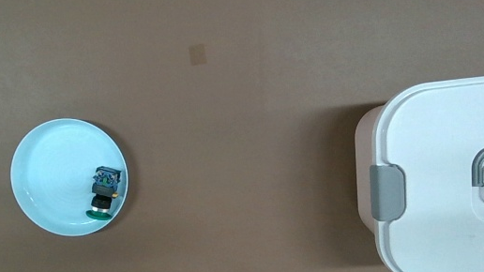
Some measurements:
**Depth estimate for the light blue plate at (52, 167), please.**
About 58cm

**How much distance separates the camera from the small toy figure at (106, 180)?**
About 55cm

